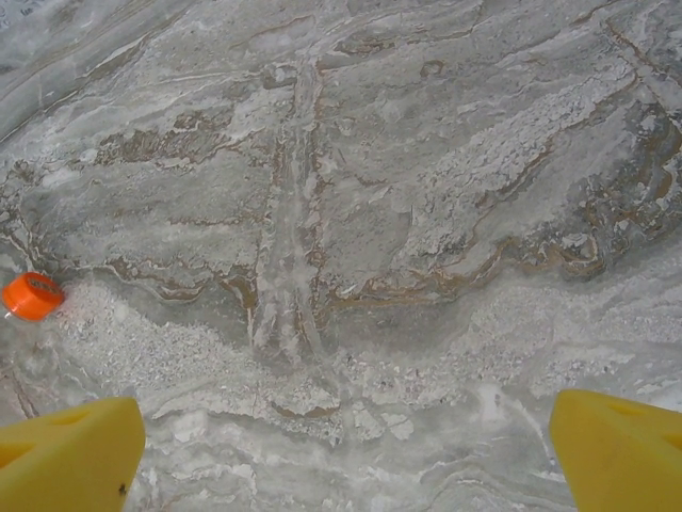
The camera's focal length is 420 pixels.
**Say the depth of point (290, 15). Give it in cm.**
Approximately 29.9cm

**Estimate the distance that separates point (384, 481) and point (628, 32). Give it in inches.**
Approximately 10.6in

